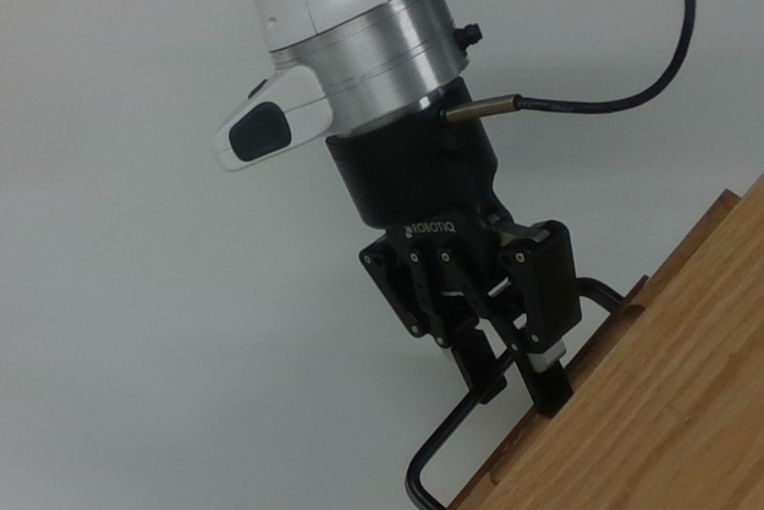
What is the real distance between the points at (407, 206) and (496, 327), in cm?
8.1
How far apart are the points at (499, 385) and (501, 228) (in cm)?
12.1
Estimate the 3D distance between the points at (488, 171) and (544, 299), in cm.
6.7
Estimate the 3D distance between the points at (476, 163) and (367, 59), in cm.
7.6
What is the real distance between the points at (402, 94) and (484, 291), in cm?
11.0
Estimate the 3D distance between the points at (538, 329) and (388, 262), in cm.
11.1
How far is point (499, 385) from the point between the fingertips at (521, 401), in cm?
2.4
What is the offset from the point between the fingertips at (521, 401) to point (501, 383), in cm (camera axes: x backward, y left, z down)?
-2.3, 0.6, -0.8
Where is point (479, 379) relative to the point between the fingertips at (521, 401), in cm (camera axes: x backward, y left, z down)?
-1.5, 2.0, -1.0
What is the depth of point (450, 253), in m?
0.538
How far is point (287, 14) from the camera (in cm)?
49.8
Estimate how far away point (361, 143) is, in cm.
52.5
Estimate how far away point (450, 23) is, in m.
0.512
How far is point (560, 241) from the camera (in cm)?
51.1
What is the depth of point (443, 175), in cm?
51.5
